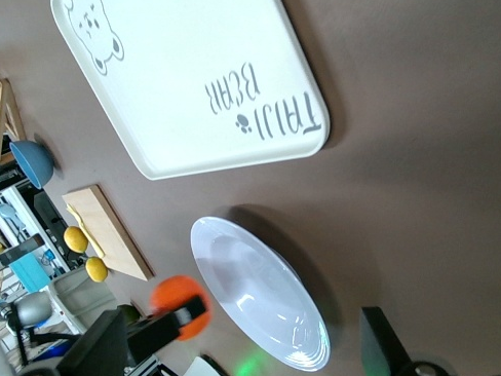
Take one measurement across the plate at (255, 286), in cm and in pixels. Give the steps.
Actual size: about 21.8 cm
Edges: (193, 224), (328, 360)
Size in pixels = sqrt((328 - 193)^2 + (360 - 224)^2) = 192 px
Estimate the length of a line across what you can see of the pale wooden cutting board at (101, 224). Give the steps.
Actual size: about 24.3 cm
Edges: (79, 190), (135, 277)
Size in pixels = sqrt((135 - 79)^2 + (277 - 190)^2) = 103 px
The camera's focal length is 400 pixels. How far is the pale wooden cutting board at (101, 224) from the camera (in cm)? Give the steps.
Distance = focal length * actual size / size in pixels = 400 * 24.3 / 103 = 94.4 cm
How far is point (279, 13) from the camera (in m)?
0.271
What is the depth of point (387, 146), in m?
0.275
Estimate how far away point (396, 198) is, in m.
0.292
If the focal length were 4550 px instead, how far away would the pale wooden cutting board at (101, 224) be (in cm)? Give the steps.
Distance = focal length * actual size / size in pixels = 4550 * 24.3 / 103 = 1073.4 cm
